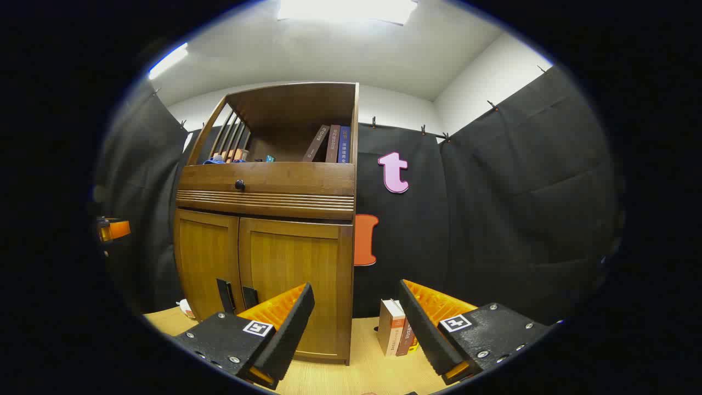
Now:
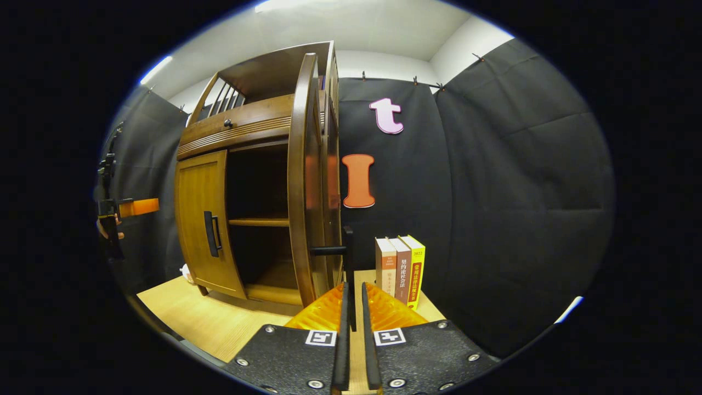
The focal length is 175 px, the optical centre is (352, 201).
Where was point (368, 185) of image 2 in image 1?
[371, 245]
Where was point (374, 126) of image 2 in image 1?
[381, 184]
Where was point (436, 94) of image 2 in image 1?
[441, 145]
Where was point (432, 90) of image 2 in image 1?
[438, 141]
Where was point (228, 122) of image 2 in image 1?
[240, 183]
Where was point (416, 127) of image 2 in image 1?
[420, 184]
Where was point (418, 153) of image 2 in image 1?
[420, 213]
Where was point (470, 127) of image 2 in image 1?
[473, 187]
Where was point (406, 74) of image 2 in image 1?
[412, 121]
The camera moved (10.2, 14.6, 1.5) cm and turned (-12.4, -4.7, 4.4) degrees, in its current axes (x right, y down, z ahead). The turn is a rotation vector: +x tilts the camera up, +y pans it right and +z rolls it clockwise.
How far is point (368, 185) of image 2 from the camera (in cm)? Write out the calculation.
In image 1: (371, 245)
Lens distortion: too large to triangulate
Depth by eye ≈ 91.8 cm
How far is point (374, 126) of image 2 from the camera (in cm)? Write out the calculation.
In image 1: (381, 184)
Lens distortion: too large to triangulate
Depth by eye ≈ 92.3 cm
